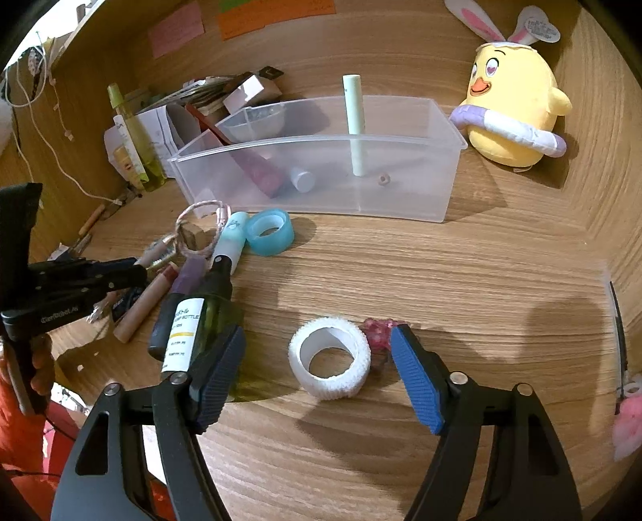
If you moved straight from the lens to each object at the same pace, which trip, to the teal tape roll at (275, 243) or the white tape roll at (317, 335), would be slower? the teal tape roll
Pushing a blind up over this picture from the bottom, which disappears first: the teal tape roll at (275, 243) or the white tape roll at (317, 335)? the white tape roll
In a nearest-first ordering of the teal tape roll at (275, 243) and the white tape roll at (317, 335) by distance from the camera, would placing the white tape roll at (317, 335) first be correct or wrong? correct
